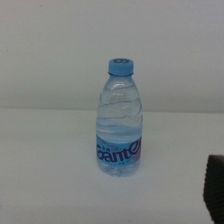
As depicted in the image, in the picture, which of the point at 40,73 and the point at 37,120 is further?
the point at 40,73

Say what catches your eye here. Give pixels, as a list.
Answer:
- water bottle (119, 121)

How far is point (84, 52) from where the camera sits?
1.983 ft

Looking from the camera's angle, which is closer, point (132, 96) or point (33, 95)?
point (132, 96)

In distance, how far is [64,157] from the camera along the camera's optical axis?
1.452 ft

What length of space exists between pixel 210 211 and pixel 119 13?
512mm

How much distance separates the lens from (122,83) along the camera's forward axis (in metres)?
0.342

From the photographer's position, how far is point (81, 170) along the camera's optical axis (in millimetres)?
413

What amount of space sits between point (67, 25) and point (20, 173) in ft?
1.070

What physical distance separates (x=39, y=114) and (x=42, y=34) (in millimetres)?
171

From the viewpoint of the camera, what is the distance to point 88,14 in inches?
22.44

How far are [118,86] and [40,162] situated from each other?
7.15 inches

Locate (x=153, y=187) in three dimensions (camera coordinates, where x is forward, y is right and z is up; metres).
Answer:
(0.388, 0.056, -0.102)

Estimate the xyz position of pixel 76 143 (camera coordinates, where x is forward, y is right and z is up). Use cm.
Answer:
(48.1, -6.2, -5.4)

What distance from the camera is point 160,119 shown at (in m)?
0.573

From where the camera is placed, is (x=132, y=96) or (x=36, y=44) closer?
(x=132, y=96)

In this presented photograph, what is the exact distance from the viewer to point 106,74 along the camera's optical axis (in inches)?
24.65

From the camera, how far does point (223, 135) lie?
20.69 inches
